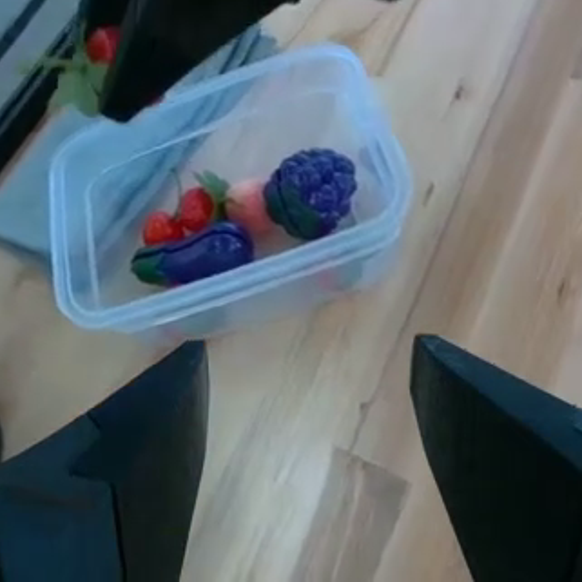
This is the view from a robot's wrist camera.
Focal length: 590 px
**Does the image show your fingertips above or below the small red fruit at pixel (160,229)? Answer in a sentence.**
In the image, the fingertips are below the small red fruit at pixel (160,229).

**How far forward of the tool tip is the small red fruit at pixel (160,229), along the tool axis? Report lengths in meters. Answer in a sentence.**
In the gripper's forward direction, the gap from the tips to the small red fruit at pixel (160,229) measures 0.247 m.

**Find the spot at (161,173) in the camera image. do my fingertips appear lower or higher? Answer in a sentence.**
The fingertips are lower in the camera image.

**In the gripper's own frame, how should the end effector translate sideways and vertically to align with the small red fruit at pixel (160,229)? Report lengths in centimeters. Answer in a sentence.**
The gripper should go 6.7 cm to the left and 4.8 cm down.

